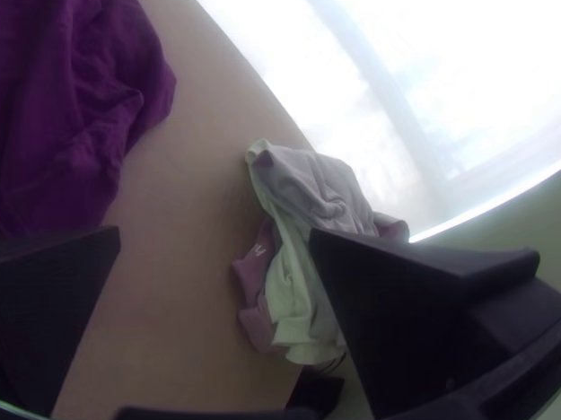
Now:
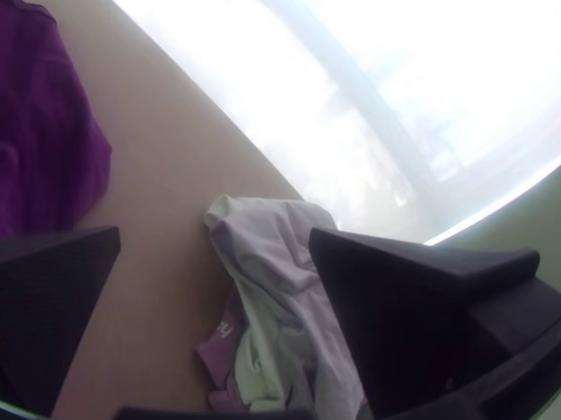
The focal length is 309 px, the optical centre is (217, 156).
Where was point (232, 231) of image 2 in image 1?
[274, 158]
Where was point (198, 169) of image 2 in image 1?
[240, 117]
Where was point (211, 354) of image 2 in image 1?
[245, 270]
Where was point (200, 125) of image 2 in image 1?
[242, 83]
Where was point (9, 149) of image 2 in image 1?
[90, 65]
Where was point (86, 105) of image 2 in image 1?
[159, 43]
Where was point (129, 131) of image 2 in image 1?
[186, 75]
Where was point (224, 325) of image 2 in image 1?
[258, 246]
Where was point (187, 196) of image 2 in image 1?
[231, 135]
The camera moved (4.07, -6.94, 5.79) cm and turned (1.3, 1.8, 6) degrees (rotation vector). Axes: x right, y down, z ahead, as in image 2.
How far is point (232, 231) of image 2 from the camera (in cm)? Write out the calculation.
Same point in image 1: (274, 158)
Lens distortion: small
Without the rotation = (274, 158) rotated by (-1.3, -1.8, -6) degrees = (264, 160)
Disparity in y = 160 - 231 = -71 px
Pixels from centre = 160 - 156 = 4 px
Depth = (focal length * move down - pixels from centre * move ahead) / disparity = (309 * (-6.94) - 4 * 5.79) / (-71) = (-2144.46 - 23.16) / (-71) = -2167.62 / (-71) = 30.5 cm
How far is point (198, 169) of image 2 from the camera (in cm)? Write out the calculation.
Same point in image 1: (240, 117)
Lens distortion: small
Without the rotation = (240, 117) rotated by (-1.3, -1.8, -6) degrees = (226, 122)
Disparity in y = 122 - 169 = -47 px
Pixels from centre = 122 - 156 = -34 px
Depth = (focal length * move down - pixels from centre * move ahead) / disparity = (309 * (-6.94) - (-34) * 5.79) / (-47) = (-2144.46 - (-196.86)) / (-47) = -1947.6 / (-47) = 41.4 cm
